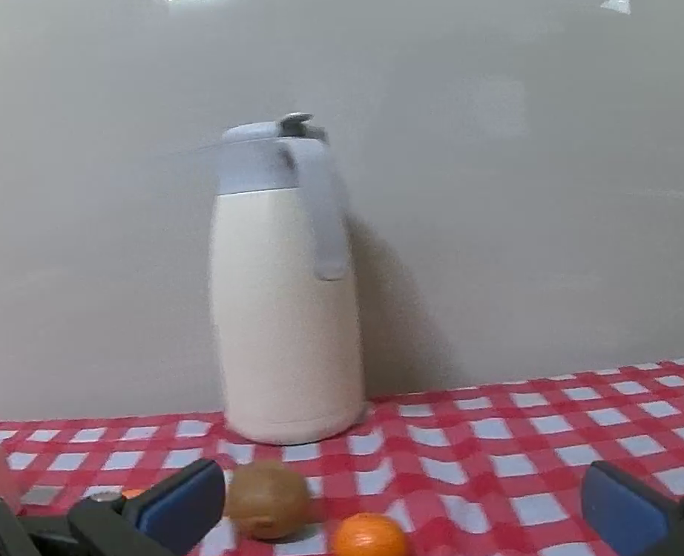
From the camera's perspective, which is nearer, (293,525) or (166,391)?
(293,525)

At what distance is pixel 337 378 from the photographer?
0.444 meters

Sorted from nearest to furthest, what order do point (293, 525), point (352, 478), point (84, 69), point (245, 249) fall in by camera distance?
1. point (293, 525)
2. point (352, 478)
3. point (245, 249)
4. point (84, 69)

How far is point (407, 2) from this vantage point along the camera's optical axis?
1.730 feet

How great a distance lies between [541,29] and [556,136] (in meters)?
0.123

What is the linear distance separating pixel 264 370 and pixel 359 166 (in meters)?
0.231

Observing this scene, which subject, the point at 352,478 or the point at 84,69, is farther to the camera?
the point at 84,69

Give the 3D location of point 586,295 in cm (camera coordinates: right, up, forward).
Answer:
(26.9, -1.6, 56.9)

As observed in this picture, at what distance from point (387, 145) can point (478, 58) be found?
0.136 metres

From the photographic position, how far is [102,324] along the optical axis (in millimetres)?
552

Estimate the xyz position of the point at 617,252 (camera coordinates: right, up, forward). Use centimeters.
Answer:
(30.6, 3.4, 56.5)

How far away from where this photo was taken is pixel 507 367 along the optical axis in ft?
1.880

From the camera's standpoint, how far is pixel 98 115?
1.730ft

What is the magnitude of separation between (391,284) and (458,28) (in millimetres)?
281

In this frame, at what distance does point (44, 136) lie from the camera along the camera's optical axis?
52.6 cm

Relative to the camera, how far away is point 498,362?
572 millimetres

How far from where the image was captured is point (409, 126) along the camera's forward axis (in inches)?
21.34

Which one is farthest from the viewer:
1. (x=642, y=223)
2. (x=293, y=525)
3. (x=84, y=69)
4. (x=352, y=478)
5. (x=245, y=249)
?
(x=642, y=223)

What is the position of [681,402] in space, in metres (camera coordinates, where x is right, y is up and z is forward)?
(0.311, -0.110, 0.429)

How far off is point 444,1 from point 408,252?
0.273 metres

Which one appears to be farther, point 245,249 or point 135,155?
point 135,155

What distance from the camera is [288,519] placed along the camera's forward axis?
0.291 meters

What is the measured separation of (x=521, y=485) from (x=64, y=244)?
49.8cm
